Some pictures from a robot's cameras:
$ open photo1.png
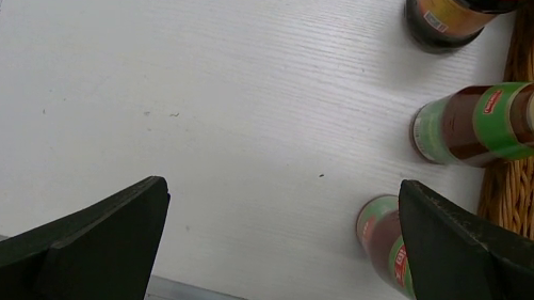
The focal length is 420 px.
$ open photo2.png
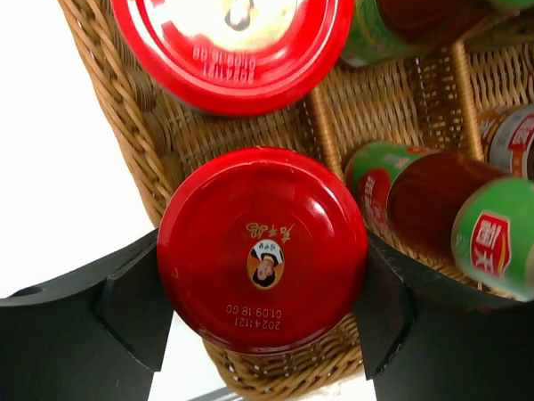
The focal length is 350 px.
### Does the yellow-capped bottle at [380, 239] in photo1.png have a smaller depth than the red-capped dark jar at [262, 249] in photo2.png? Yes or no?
No

